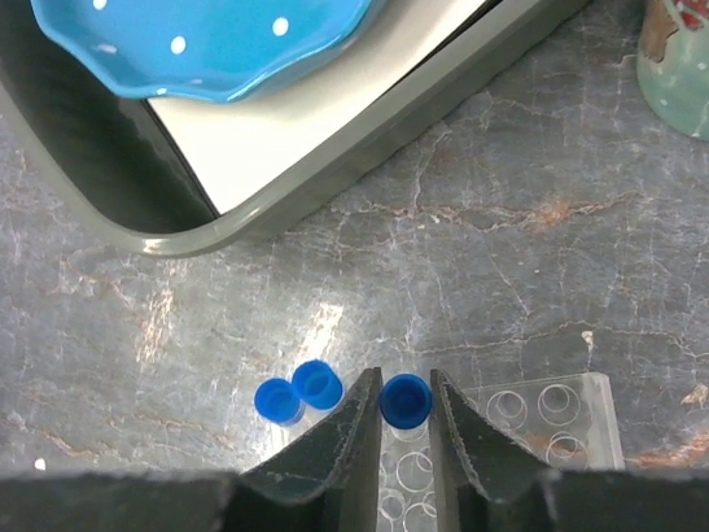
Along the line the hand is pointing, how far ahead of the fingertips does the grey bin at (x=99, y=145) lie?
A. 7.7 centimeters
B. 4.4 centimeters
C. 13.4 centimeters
C
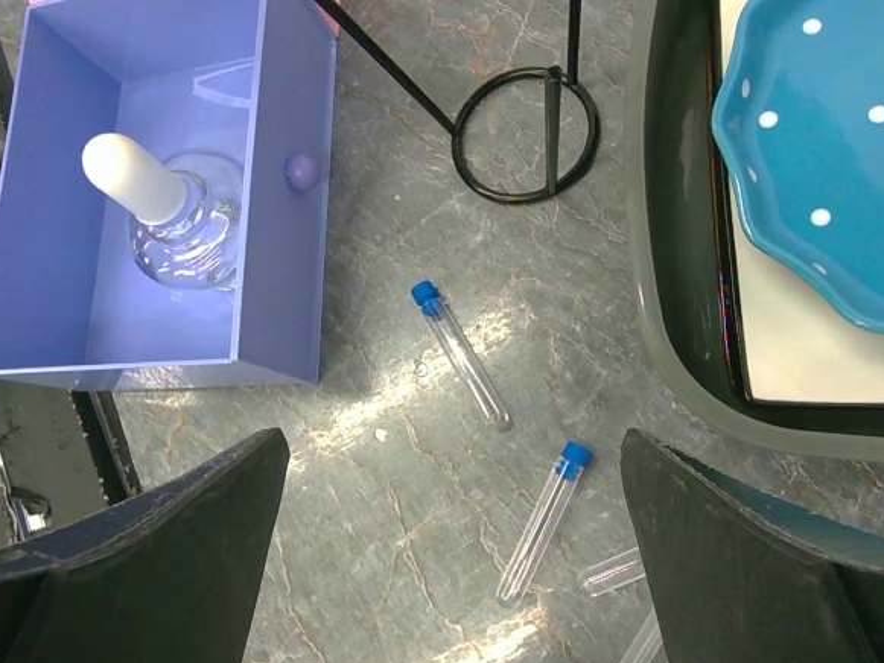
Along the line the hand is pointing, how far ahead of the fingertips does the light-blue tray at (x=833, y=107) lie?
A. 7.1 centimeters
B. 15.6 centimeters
B
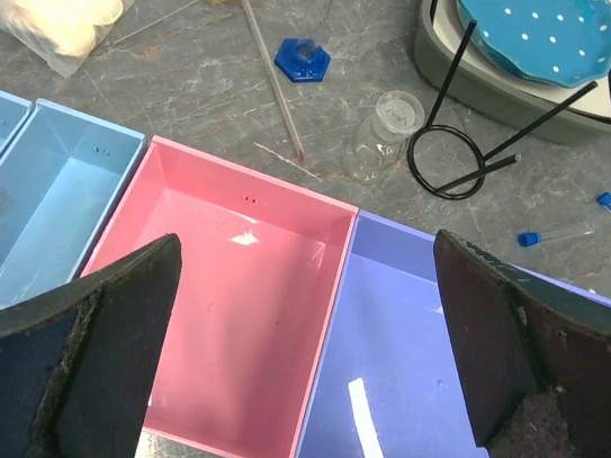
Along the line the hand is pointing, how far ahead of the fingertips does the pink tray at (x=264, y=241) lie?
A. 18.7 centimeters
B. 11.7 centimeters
B
